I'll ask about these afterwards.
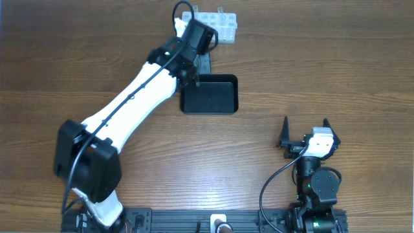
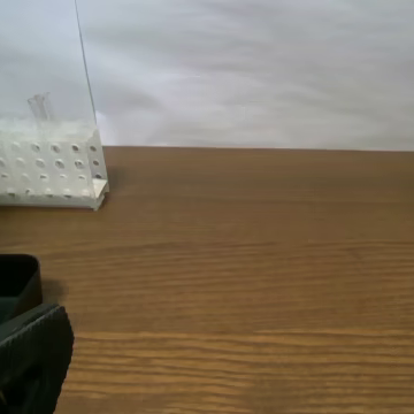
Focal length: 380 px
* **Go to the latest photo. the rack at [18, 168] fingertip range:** 17 in
